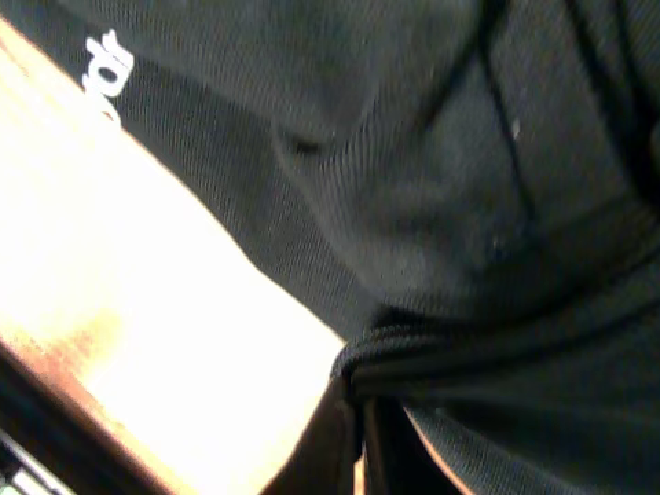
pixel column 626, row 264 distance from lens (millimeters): 72
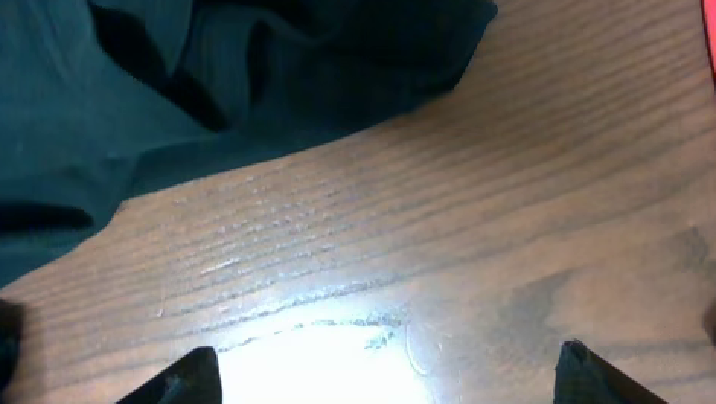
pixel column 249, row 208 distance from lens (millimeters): 204
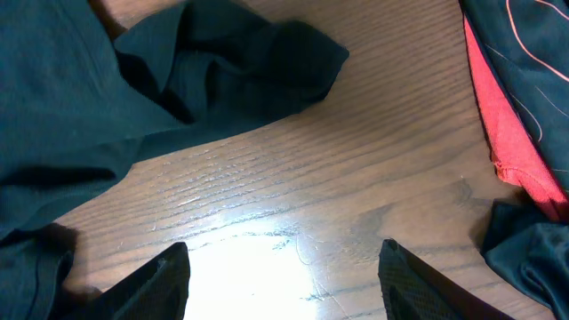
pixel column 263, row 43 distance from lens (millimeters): 199
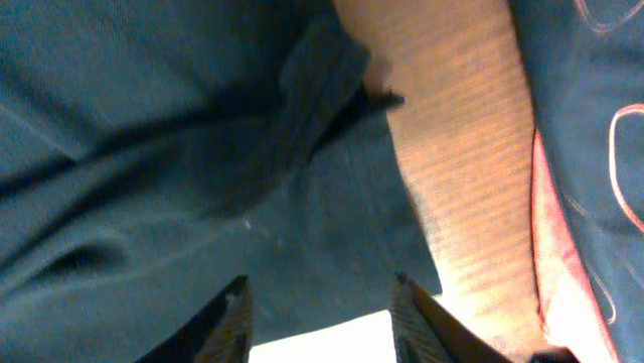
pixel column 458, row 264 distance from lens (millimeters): 158
